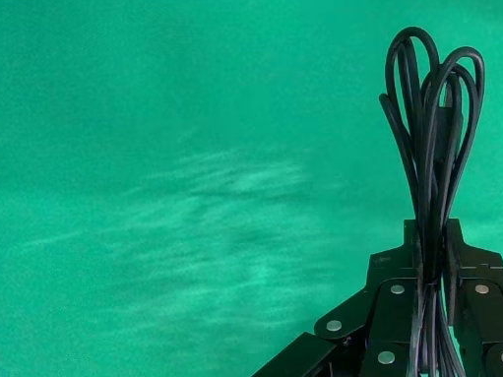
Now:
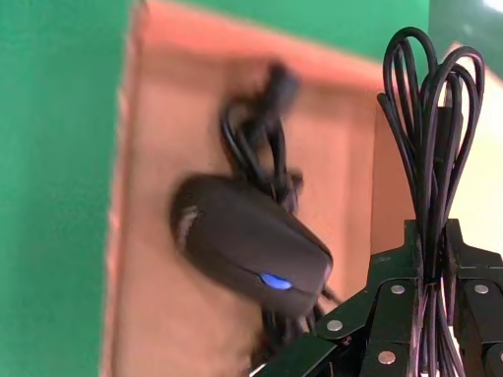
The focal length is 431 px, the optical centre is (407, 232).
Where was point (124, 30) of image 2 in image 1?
out of view
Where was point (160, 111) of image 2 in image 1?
out of view
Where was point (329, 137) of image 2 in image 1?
out of view
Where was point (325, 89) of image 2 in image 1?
out of view
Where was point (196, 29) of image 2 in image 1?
out of view
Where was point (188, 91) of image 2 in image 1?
out of view
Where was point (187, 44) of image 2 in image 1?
out of view
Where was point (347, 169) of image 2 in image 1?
out of view
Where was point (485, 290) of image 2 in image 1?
on the gripper
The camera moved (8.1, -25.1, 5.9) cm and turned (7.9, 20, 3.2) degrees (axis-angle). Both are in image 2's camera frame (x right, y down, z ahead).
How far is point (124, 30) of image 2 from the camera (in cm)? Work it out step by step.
Match in image 1: out of view, so can't triangulate
Depth by eye ≈ 23.9 cm
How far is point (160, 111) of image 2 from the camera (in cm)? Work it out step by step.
Match in image 1: out of view, so can't triangulate
Depth by eye ≈ 24.9 cm
